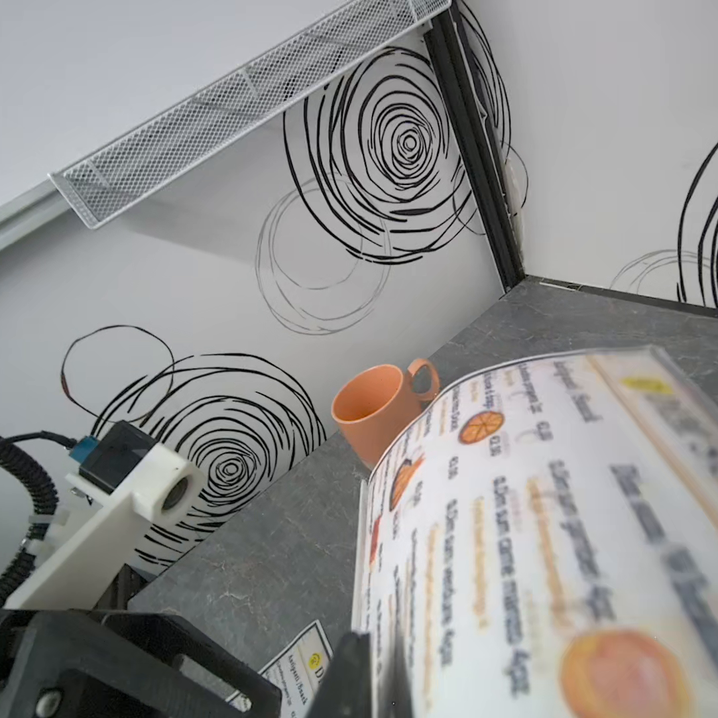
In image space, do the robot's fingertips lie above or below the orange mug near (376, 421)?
Below.
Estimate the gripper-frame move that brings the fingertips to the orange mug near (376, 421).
Left by 0.8 in, then down by 5.4 in, then forward by 13.2 in.
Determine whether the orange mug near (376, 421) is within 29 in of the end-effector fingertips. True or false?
True.
